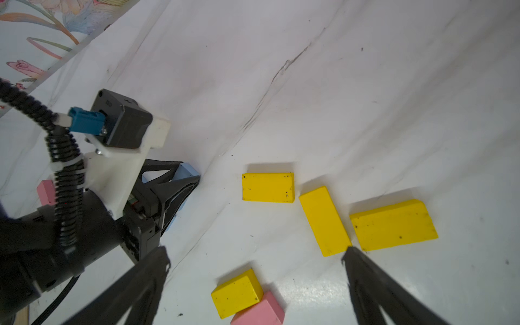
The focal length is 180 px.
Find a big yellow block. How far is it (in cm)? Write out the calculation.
Pixel: (241, 292)
Edge pixels: (215, 305), (259, 283)
Apparent size = √((259 − 215)² + (305 − 283)²) = 49 px
Real size ≈ 6.4 cm
Distance from the camera = focal length × real size ÷ apparent size = 180 × 6.4 ÷ 49 = 23.5 cm
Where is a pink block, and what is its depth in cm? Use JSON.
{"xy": [266, 313], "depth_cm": 20.3}
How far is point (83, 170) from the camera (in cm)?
12.4
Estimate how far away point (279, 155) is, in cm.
22.1
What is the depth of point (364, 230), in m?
0.174
